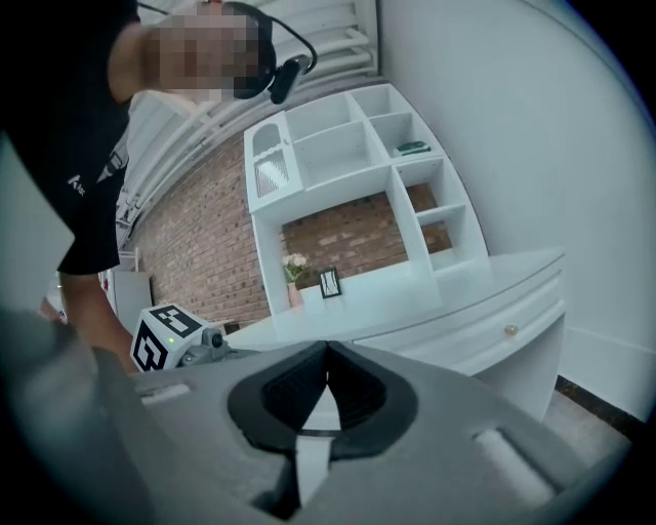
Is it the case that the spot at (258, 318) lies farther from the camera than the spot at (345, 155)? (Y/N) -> Y
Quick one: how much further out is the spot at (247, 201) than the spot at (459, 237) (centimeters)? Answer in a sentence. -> In this image, the spot at (247, 201) is behind the spot at (459, 237) by roughly 46.1 centimeters.
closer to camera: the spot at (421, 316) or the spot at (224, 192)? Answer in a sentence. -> Weighing the spot at (421, 316) against the spot at (224, 192) for camera distance, the nearer is the spot at (421, 316).
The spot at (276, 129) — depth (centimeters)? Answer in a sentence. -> The range from the camera to the spot at (276, 129) is 74.1 centimeters.
